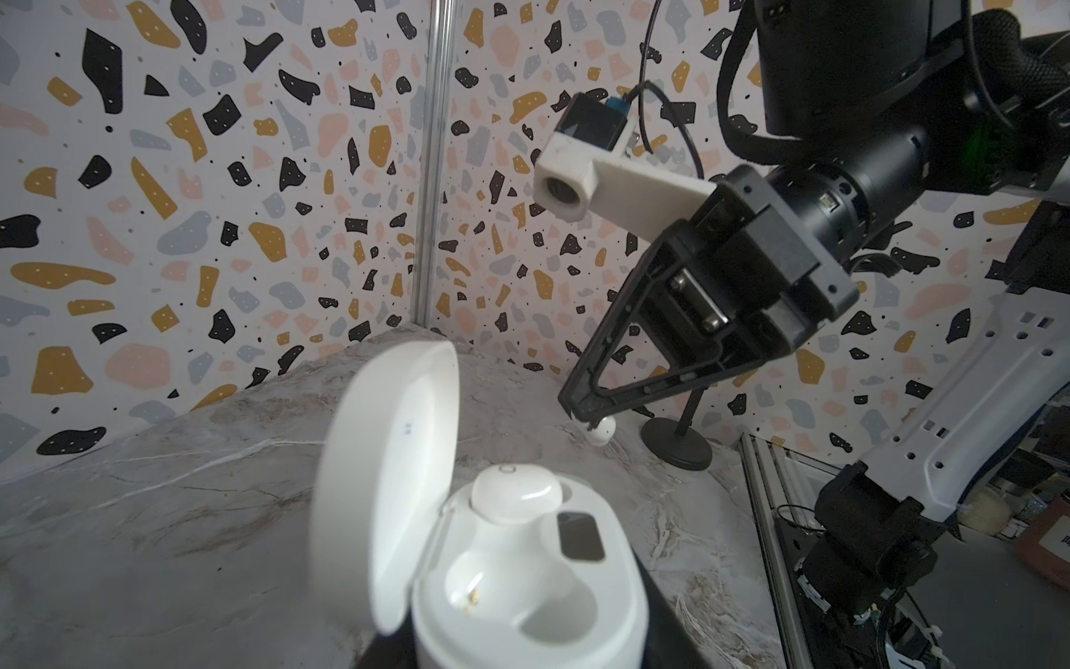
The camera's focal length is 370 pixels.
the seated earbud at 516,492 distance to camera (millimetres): 87
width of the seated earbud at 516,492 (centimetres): 2
